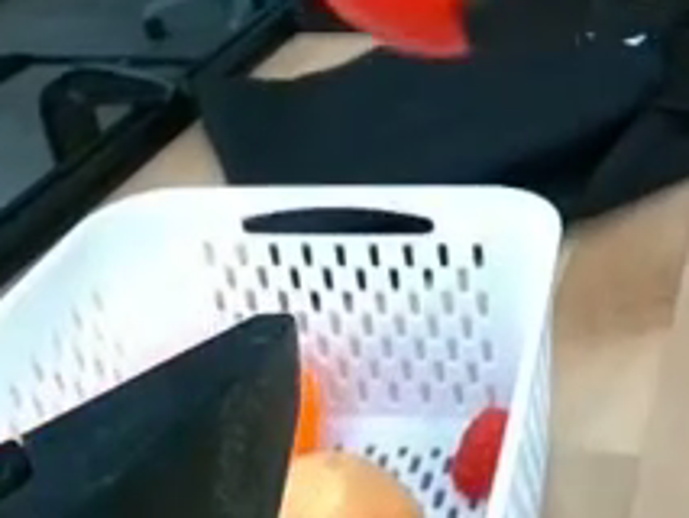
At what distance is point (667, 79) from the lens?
1.654 feet

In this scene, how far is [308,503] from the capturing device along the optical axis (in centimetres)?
28.5

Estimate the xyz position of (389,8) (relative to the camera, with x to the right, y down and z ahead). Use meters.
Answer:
(0.009, -0.049, 0.205)

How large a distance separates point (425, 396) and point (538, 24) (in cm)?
17.7

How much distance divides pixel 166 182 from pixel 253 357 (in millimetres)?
465

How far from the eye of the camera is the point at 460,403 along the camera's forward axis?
34.9 cm

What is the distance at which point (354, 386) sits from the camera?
1.174 feet

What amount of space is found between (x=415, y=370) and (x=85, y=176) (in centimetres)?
25.4

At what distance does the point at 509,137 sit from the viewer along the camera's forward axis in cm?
47.4

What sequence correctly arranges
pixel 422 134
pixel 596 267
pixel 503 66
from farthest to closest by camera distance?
1. pixel 503 66
2. pixel 422 134
3. pixel 596 267

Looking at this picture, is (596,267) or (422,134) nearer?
(596,267)

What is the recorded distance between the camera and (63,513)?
2.74 inches

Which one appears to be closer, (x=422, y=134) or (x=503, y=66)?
(x=422, y=134)

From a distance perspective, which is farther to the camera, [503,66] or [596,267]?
[503,66]

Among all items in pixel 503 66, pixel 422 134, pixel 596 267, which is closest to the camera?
pixel 596 267

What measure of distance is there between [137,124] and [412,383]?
0.287 meters

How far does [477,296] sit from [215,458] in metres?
0.245

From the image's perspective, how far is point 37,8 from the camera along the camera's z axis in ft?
12.177

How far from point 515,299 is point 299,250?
0.070 meters

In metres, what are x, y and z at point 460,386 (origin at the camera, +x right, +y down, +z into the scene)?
(0.040, 0.042, 0.348)

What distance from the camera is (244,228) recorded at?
34.2 centimetres

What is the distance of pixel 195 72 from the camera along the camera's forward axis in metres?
0.630

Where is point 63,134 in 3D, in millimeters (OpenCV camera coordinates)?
(-152, -70, 614)
